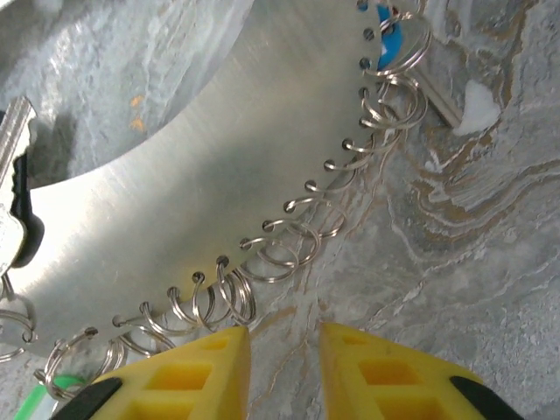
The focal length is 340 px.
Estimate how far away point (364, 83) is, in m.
0.118
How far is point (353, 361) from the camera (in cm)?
6.9
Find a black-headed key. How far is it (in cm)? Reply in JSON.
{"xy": [18, 206], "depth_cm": 10.3}
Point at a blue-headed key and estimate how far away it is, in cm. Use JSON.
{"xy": [390, 39], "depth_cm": 11.7}
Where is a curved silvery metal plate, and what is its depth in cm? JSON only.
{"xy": [201, 149], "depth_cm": 11.0}
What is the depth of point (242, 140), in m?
0.111
